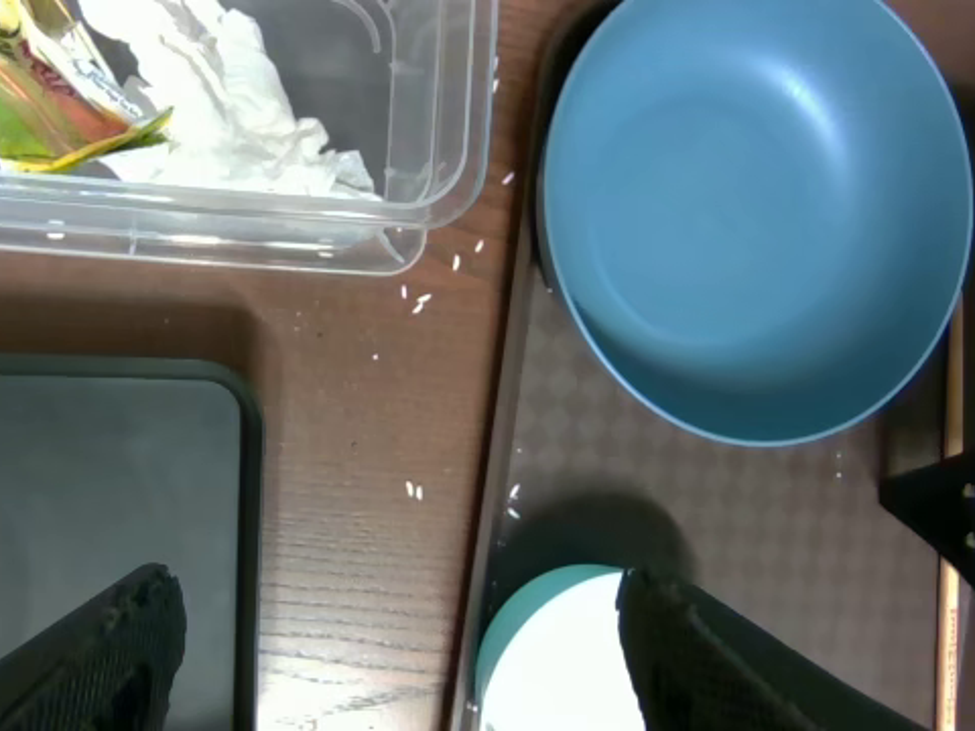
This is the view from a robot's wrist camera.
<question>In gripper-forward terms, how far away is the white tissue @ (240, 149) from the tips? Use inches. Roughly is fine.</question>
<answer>6</answer>
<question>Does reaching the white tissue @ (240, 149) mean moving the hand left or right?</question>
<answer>left</answer>
